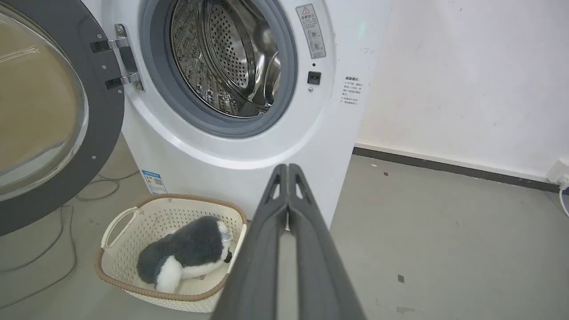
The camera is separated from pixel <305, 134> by 464 mm.
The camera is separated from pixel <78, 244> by 626 mm.
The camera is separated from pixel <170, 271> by 475 mm.
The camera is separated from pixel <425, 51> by 703 mm.
